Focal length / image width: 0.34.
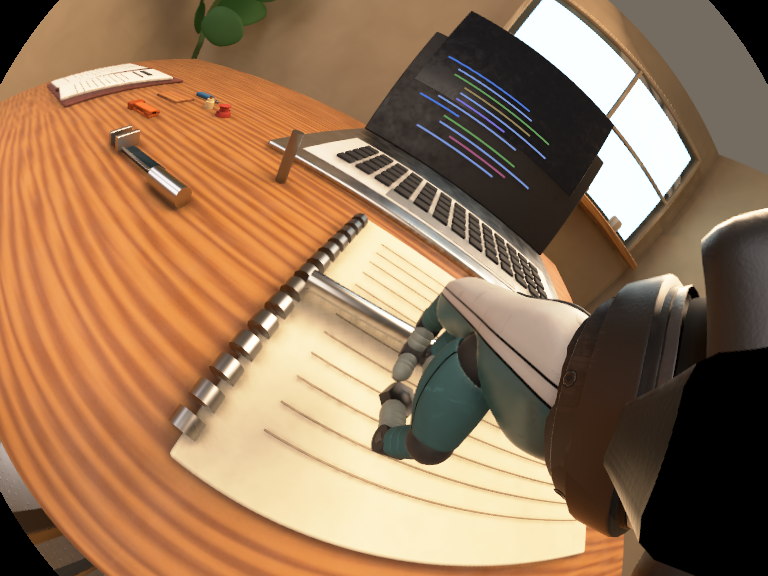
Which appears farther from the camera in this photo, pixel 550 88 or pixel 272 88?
pixel 272 88

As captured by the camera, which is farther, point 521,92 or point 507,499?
point 521,92

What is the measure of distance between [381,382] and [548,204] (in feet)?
3.387

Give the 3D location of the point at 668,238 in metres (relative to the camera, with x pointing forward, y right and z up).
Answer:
(1.209, 2.357, 0.410)

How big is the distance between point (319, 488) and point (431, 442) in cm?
12.8

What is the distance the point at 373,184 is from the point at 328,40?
1.846 meters

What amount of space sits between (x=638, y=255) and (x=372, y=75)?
260.4 centimetres

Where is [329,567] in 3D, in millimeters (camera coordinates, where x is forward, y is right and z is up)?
(113, -41, -211)

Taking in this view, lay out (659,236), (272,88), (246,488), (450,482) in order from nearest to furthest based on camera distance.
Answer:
(246,488), (450,482), (272,88), (659,236)

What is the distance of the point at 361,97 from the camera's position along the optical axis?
154.9cm

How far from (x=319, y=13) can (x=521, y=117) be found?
179.6 cm

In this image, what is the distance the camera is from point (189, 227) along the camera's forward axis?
249 millimetres

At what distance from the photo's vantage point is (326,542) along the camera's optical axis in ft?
0.407

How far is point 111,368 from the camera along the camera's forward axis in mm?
121

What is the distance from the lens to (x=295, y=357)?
217 millimetres

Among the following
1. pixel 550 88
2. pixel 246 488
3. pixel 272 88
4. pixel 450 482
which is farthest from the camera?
pixel 272 88

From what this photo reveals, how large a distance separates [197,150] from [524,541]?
0.764 m

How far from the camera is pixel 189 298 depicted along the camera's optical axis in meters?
0.203

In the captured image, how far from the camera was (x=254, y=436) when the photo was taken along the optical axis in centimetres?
15.5

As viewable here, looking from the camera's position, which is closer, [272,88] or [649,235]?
[272,88]

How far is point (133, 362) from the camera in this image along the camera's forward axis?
138 millimetres

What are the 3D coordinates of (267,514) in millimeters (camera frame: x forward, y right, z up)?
(120, -80, -156)

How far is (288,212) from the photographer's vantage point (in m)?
0.360
